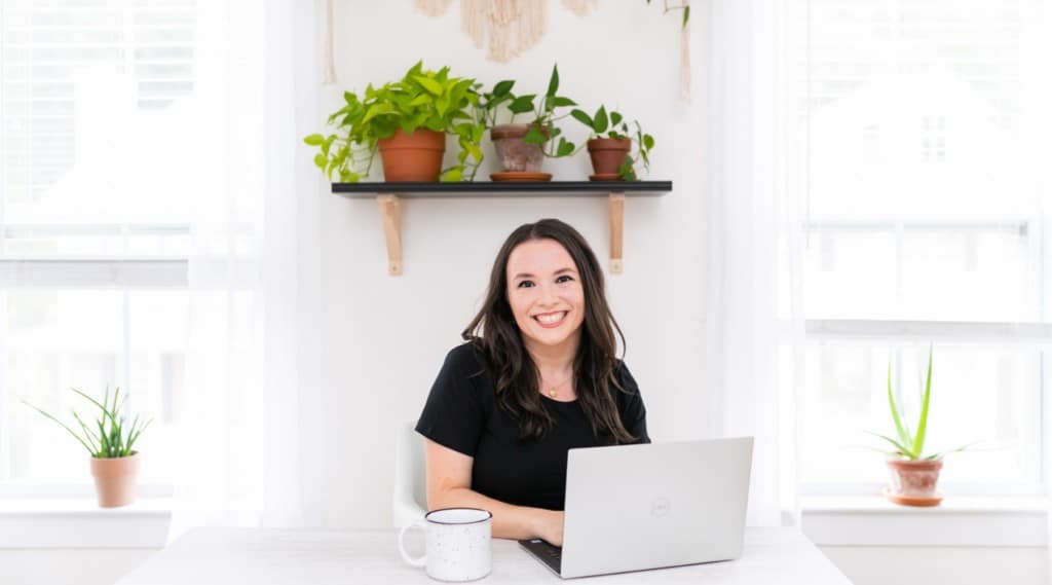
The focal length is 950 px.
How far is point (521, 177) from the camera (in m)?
2.447
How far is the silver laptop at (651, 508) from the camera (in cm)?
142.0
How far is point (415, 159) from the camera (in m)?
2.449
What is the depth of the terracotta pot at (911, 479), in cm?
262.9
